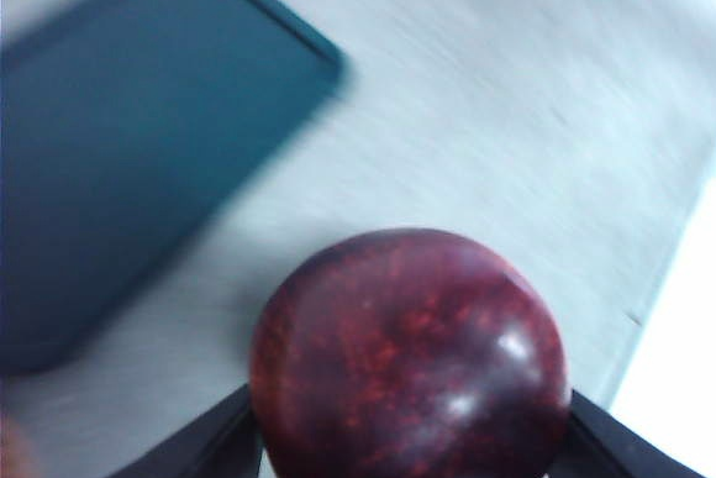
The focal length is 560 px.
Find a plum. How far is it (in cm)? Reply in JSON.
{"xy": [410, 383], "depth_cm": 8.2}
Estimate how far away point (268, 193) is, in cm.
33.8
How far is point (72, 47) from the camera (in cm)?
33.3
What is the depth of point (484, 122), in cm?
40.1
